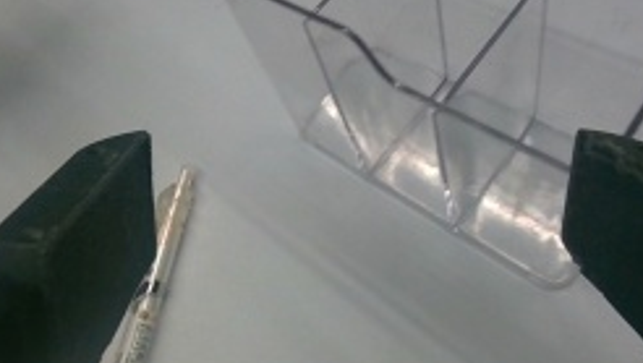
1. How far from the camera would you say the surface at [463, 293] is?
~208 mm.
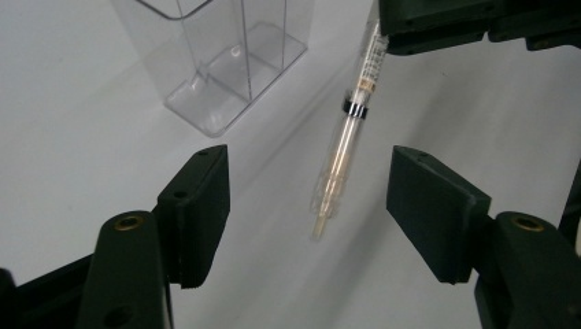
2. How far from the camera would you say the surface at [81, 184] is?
~203 mm.
